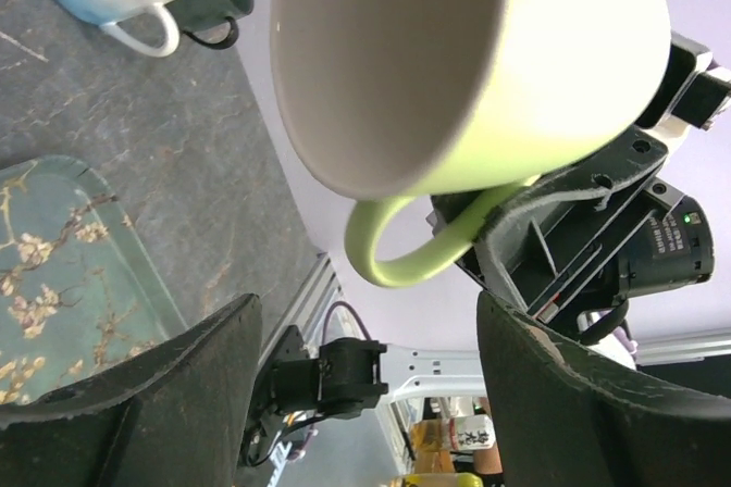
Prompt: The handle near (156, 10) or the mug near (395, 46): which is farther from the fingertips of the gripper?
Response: The handle.

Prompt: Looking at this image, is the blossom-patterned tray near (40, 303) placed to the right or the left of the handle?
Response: Left.

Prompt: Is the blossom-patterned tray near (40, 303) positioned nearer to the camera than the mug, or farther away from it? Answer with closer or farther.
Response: Farther.

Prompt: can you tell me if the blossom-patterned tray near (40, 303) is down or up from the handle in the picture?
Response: Down.

